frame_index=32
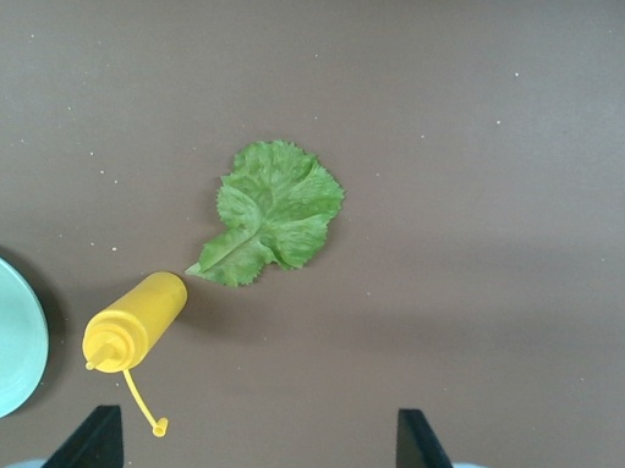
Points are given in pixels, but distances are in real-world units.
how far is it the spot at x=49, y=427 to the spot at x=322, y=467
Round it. About 30 cm
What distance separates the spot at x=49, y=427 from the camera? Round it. About 50 cm
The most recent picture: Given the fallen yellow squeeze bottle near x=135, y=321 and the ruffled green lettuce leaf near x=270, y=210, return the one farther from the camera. The ruffled green lettuce leaf
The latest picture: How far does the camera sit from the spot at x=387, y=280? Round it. About 48 cm
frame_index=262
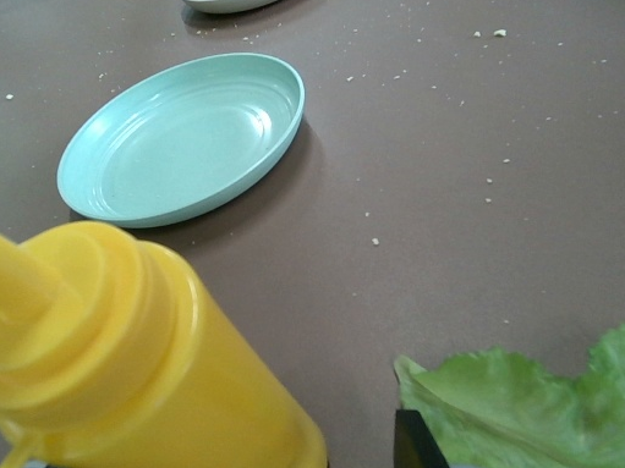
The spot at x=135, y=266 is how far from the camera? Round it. About 9 cm
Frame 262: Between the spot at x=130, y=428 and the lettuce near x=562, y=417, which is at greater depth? The lettuce near x=562, y=417
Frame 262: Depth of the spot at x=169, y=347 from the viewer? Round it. About 10 cm
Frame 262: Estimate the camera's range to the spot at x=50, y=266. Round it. About 9 cm
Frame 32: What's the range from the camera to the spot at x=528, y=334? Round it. About 49 cm
